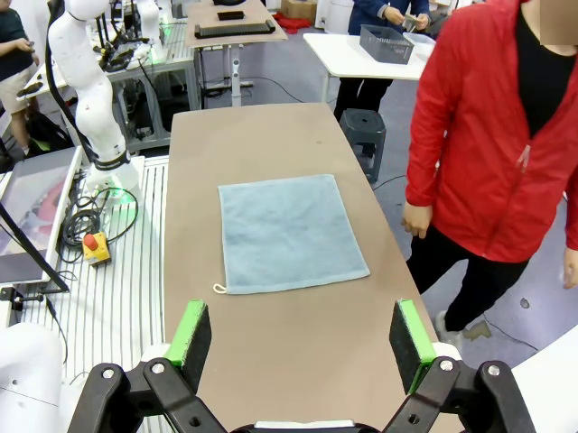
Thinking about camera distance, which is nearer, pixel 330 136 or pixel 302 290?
pixel 302 290

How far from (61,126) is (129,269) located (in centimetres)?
213.5

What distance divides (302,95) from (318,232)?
245.6 centimetres

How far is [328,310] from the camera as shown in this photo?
0.710 metres

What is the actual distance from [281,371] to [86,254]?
0.652 m

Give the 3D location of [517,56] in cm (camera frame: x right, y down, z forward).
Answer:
(42.9, -31.7, 45.5)

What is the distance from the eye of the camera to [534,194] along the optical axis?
592 millimetres

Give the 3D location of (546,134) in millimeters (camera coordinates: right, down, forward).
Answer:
(513, -177, 495)

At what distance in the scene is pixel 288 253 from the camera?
2.609 ft

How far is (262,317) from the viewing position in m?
0.690

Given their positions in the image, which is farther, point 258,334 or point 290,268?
point 290,268

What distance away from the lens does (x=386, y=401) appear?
1.922 feet

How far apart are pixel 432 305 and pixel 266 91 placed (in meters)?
2.389

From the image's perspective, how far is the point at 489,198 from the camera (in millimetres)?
673

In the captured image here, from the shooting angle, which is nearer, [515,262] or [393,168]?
[515,262]

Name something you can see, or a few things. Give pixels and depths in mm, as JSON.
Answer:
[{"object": "light blue towel", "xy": [289, 233], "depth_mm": 834}]

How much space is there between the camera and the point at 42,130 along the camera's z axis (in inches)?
74.45

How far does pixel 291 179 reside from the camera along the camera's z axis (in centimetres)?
95.4
